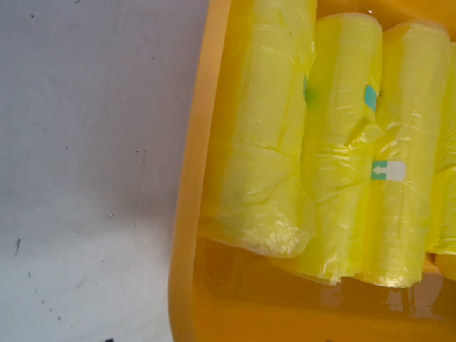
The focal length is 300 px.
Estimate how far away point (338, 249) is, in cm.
14.3
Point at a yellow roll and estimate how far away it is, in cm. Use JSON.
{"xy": [417, 43], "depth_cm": 16.3}
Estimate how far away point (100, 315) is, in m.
0.152
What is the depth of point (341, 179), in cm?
14.6
